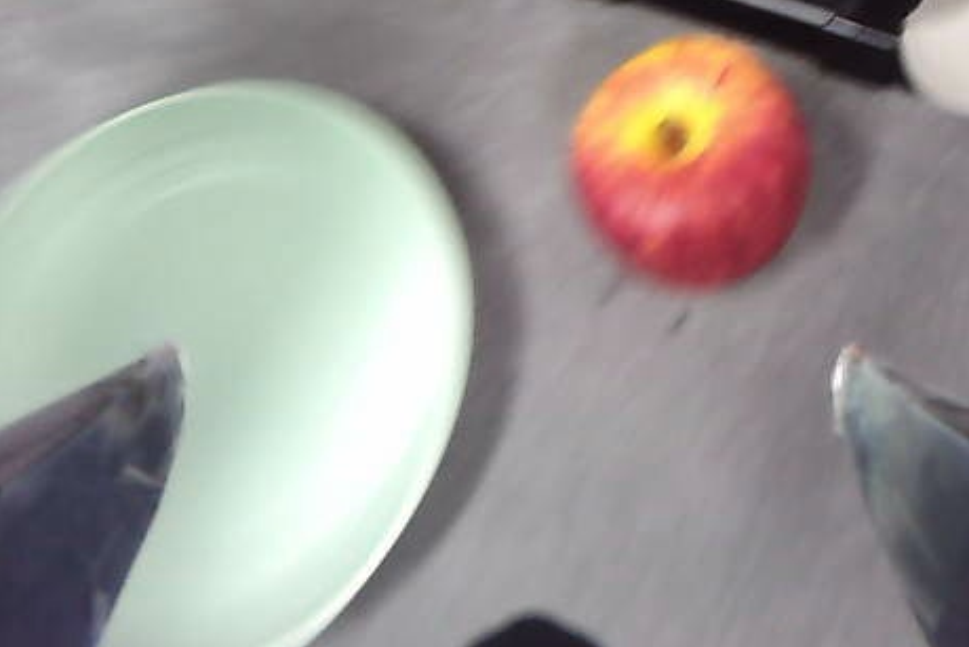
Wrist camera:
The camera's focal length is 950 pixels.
Operator: For the apple to switch to the other side of the gripper, must it move right or left in the camera's view?
Robot: Left.
Operator: From the wrist camera's view, which side of the apple faces away from the gripper: right or left?
Robot: Right.
